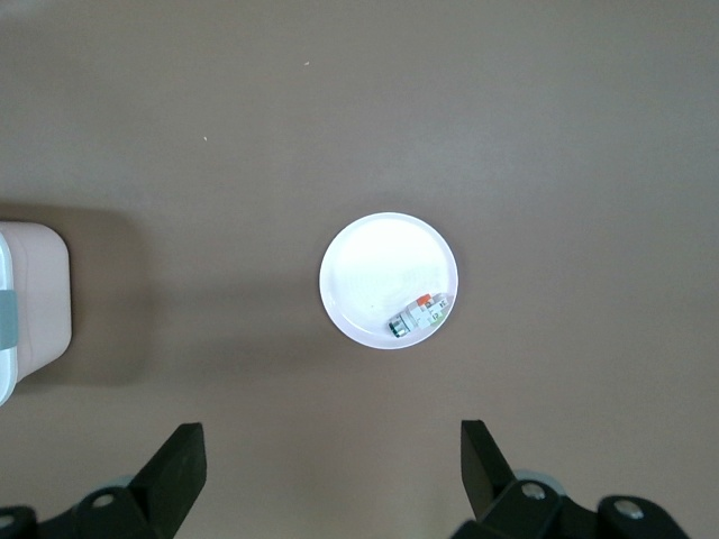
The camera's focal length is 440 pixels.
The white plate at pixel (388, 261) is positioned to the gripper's right.
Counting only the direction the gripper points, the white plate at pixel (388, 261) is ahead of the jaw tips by 43.2 cm.
